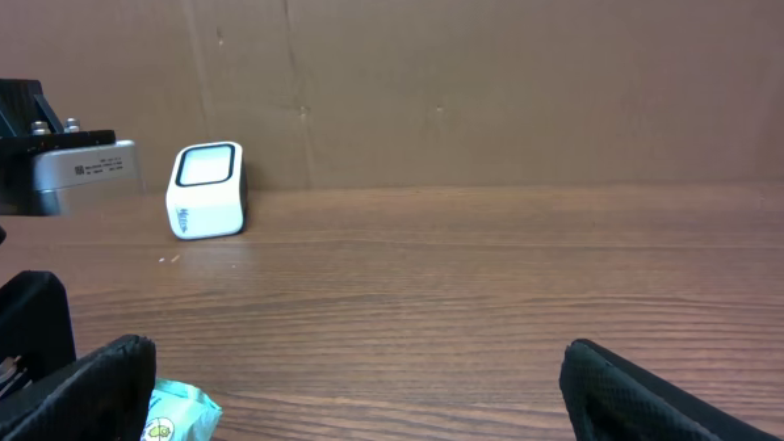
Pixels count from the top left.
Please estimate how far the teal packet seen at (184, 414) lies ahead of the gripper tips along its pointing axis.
2.1 in

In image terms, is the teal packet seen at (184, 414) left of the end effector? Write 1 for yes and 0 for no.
1

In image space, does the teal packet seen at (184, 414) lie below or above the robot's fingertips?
below

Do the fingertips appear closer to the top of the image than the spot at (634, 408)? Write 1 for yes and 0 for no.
1

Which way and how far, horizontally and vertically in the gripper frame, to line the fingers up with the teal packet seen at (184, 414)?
left 2.9 in, then down 3.3 in

